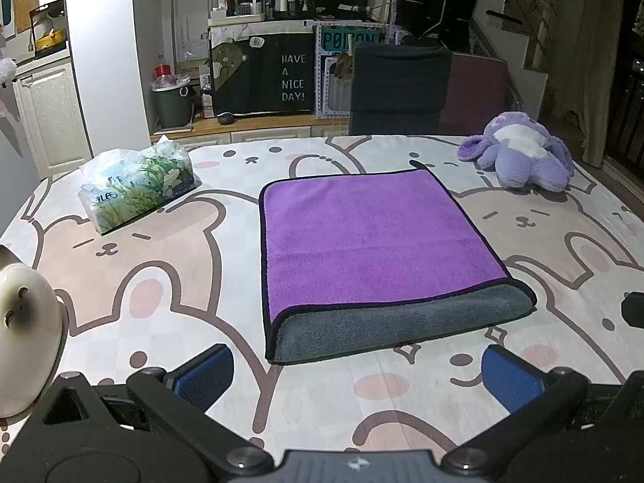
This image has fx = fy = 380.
Would moving the purple plush toy a bit to the right, as the camera sees it, bring it sideways closer to the grey underside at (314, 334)? -> no
Picture this frame reflected across its vertical center line. On which side of the grey underside, right or left, does the purple plush toy land? -> left
If an ultrasonic sensor beside the lens pinged both, which echo would return first: the purple plush toy or the grey underside? -> the grey underside
